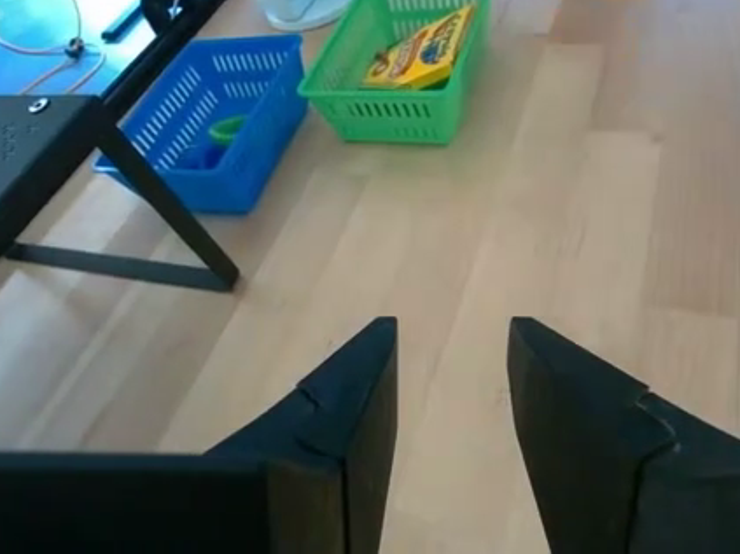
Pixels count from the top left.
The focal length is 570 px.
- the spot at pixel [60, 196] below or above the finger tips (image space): above
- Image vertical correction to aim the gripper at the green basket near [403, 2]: up
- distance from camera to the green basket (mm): 476
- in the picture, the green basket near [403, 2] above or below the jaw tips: above
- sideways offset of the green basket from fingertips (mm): left: 8
